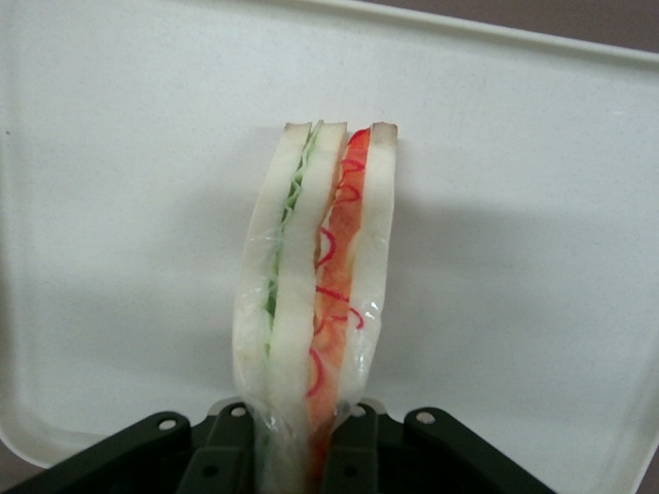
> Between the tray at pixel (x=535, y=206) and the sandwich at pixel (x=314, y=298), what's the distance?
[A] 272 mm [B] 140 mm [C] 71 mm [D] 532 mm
B
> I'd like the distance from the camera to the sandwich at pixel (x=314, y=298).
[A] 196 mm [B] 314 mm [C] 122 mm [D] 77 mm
C
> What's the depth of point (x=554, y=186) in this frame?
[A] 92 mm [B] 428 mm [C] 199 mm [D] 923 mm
C
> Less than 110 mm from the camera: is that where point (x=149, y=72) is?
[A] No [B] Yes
A
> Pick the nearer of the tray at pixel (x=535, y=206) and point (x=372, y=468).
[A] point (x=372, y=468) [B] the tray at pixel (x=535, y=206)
A
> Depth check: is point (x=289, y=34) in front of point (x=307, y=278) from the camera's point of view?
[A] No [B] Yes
A
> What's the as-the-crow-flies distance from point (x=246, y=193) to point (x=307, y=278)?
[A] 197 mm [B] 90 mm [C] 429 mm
B
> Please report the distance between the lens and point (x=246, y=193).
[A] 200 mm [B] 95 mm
A
